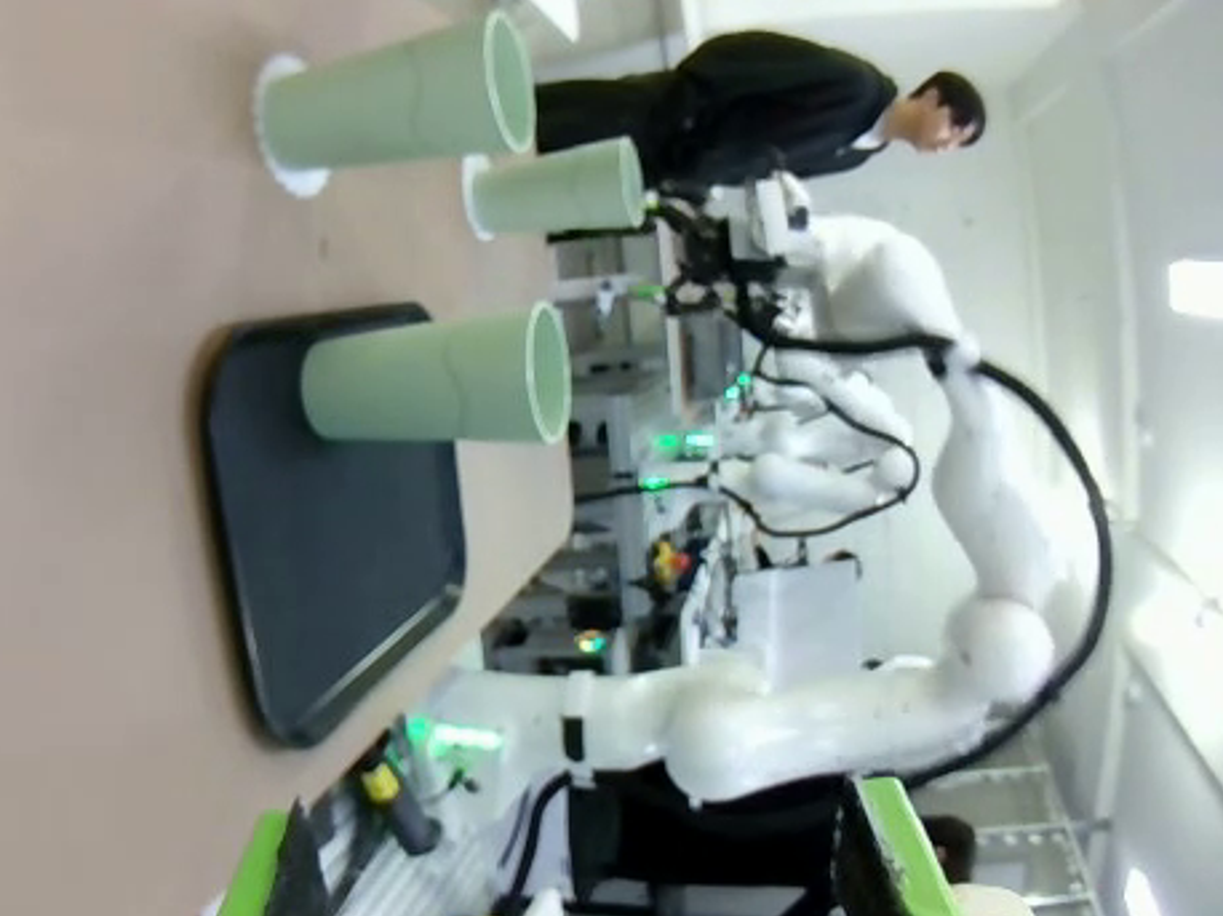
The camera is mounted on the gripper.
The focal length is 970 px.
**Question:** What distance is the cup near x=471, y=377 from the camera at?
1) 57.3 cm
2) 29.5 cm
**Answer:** 1

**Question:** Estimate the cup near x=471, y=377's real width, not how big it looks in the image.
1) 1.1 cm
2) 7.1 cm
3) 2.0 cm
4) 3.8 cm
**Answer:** 2

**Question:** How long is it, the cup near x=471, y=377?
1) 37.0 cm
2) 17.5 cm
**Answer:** 2

